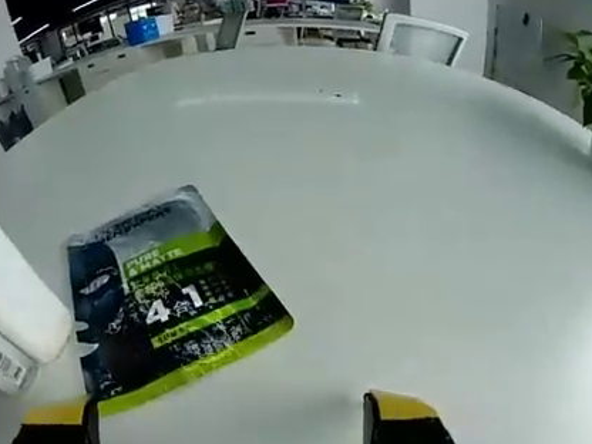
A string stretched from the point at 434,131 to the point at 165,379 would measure 15.2 inches.
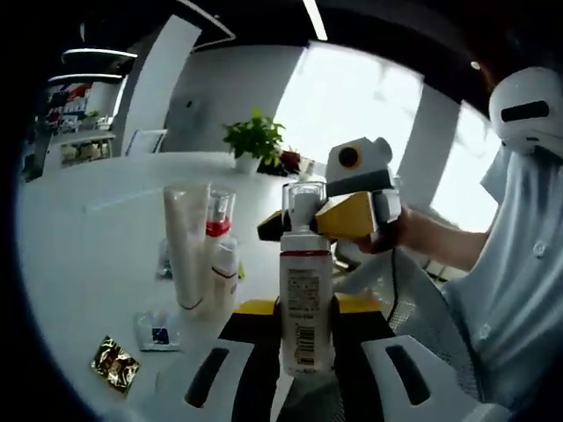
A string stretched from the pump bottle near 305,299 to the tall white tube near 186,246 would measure 4.9 inches.
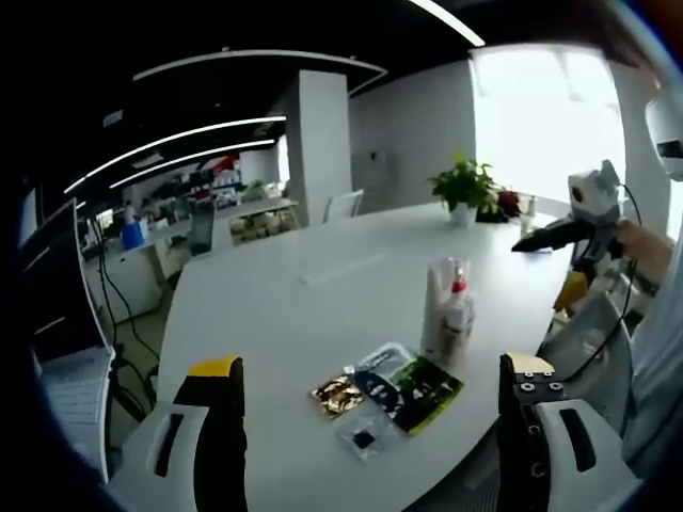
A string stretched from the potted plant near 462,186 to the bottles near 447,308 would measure 36.0 inches.
